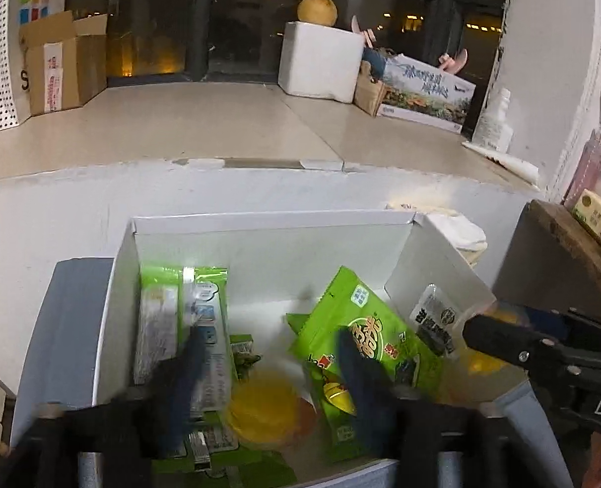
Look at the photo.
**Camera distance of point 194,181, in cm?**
Approximately 31.2 centimeters.

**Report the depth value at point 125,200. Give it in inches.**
Roughly 11.7 inches from the viewpoint.

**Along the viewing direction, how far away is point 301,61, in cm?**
It's about 58.7 centimeters away.

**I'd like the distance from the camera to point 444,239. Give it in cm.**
Estimated at 27.9 centimeters.

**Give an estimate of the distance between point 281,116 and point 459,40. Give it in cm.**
Looks like 74.4 centimeters.

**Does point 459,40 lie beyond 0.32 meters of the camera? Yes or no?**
Yes

